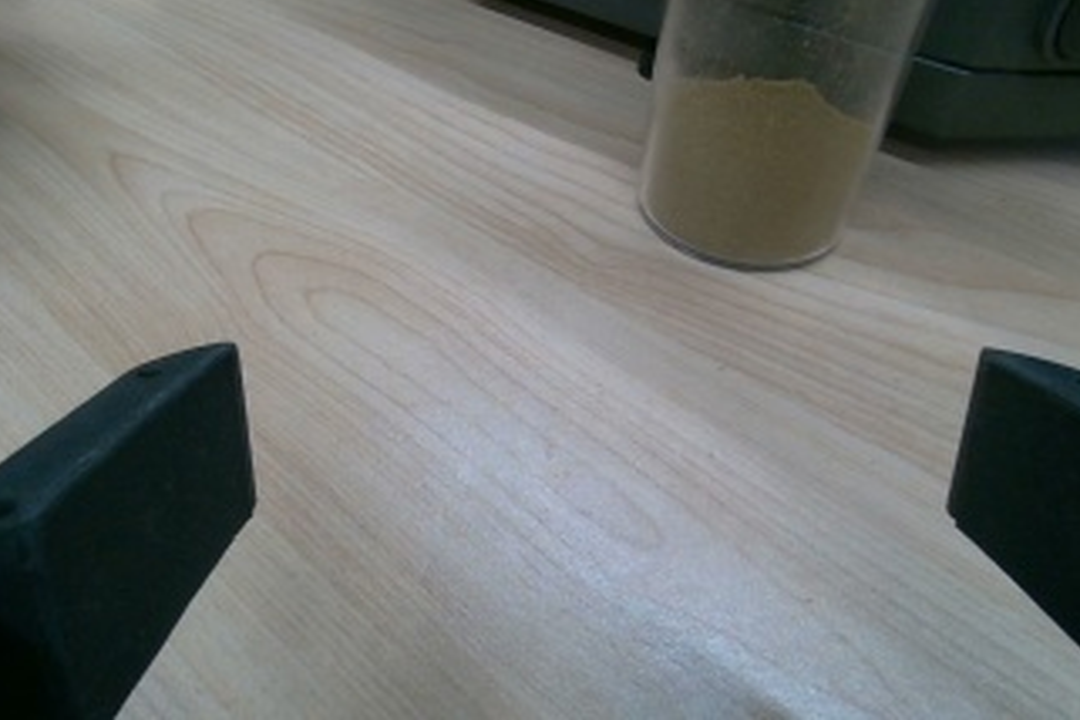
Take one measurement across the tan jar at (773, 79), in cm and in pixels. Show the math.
Real size ≈ 4.7 cm
Opposite edges: (658, 62), (894, 98)
Size in the image = √((894 - 658)² + (98 - 62)²) = 239 px
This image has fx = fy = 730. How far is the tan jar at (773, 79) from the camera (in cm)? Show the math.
Depth = focal length · real size / size in the image = 730 · 4.7 / 239 = 14.4 cm
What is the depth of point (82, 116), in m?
0.207
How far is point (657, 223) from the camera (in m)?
0.169
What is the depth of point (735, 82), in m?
0.139
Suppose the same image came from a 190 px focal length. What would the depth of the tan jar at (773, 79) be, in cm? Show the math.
Depth = focal length · real size / size in the image = 190 · 4.7 / 239 = 3.7 cm
